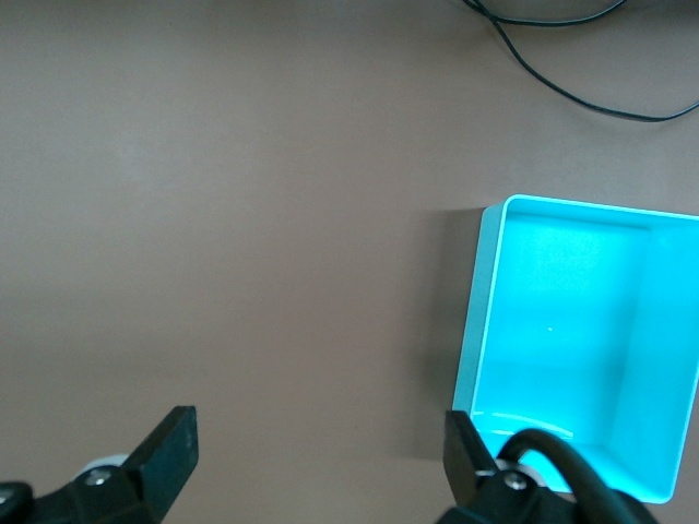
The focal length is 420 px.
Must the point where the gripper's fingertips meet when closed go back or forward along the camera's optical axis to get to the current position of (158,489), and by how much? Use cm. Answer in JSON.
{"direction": "back", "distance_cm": 4.3}

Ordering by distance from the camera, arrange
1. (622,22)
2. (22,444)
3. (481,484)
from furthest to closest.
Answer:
(22,444)
(622,22)
(481,484)

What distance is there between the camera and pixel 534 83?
52.0 centimetres

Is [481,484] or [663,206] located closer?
[481,484]

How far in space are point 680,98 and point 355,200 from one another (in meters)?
0.425

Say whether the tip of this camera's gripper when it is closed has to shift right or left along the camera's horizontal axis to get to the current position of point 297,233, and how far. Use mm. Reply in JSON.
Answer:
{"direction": "left", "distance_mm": 58}

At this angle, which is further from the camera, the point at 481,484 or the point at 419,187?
the point at 419,187

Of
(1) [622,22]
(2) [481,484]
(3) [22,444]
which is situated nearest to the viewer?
(2) [481,484]

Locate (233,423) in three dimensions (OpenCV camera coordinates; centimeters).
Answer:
(-15.9, 21.3, 56.3)

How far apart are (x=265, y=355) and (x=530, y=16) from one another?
0.538 m

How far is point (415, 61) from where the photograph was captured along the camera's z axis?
51.6cm

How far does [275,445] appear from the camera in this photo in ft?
1.859

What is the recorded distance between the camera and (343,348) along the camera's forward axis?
0.553 m

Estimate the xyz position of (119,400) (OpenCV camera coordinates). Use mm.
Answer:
(-310, 182, 558)

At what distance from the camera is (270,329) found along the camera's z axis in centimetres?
54.9

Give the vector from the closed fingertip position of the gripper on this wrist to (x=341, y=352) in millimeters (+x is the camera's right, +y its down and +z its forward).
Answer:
(-3, 56, 390)

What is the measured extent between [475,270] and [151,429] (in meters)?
0.477

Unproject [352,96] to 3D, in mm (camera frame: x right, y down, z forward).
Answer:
(0, -206, 519)

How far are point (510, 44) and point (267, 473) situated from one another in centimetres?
63.7

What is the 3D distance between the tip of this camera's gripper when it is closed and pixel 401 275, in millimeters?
390

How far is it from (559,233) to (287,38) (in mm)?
418

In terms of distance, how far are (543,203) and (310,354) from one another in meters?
0.333

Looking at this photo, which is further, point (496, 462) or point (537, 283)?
point (537, 283)

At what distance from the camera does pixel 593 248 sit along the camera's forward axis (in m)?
0.542

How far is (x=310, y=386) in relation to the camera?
0.558 meters

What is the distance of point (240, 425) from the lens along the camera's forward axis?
56.3 centimetres

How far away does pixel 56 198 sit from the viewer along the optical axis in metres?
0.529
